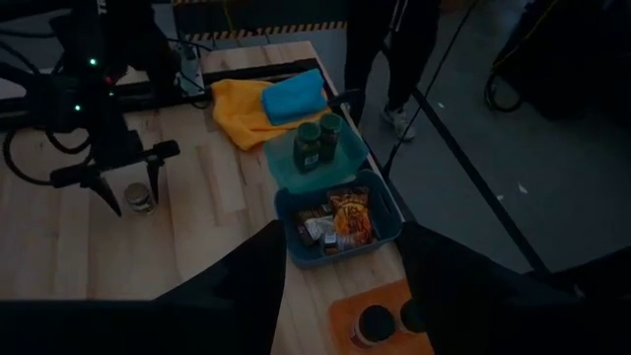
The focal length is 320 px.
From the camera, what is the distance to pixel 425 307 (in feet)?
0.291

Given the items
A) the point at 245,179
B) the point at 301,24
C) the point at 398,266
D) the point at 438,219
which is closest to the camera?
the point at 398,266

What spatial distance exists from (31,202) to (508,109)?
7.926 ft

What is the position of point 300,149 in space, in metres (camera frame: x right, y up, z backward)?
(-0.034, 0.058, -0.625)

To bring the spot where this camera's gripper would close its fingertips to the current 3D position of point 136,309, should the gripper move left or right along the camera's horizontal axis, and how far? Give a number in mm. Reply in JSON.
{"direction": "left", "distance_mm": 31}

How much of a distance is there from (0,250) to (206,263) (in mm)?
335

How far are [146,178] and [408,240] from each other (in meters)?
0.645

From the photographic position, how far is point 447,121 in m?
2.046

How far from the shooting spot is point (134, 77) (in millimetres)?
771

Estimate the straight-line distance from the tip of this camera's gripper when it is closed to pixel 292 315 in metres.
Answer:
0.463

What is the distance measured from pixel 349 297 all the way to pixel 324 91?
494 millimetres

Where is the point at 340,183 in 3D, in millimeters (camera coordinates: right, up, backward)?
(45, -9, -631)

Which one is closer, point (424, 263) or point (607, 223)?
point (424, 263)

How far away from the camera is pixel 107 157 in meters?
0.464

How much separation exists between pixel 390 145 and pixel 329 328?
1.494 metres

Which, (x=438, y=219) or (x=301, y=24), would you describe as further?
(x=301, y=24)

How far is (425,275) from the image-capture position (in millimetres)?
88

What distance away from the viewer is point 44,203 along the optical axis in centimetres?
58.0

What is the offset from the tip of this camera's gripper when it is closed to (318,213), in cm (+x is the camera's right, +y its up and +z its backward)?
(-0.8, -4.6, -50.0)

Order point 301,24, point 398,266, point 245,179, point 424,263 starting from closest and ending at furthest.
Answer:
point 424,263, point 398,266, point 245,179, point 301,24

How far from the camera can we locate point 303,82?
75.4 centimetres

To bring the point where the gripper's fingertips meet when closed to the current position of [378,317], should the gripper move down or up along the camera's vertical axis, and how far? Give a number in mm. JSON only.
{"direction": "down", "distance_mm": 167}

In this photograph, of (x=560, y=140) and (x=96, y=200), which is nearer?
(x=96, y=200)

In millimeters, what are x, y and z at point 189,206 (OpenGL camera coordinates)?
(-242, -52, -607)

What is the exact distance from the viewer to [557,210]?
5.785 feet

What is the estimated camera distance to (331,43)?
2379 millimetres

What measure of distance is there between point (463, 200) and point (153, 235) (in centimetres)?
158.1
